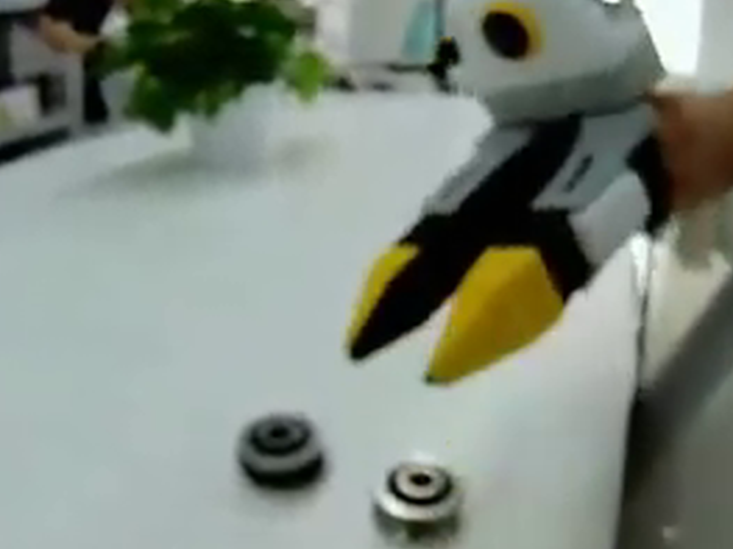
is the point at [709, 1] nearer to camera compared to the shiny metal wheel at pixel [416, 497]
No.

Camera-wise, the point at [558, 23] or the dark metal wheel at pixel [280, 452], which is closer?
That would be the point at [558, 23].

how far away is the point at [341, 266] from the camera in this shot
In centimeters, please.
About 52.5 centimeters from the camera.

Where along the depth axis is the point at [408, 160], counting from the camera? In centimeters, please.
I'd estimate 94.5 centimeters.

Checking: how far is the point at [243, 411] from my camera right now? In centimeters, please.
32.7 centimeters from the camera.

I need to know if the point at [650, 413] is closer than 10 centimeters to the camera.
No.

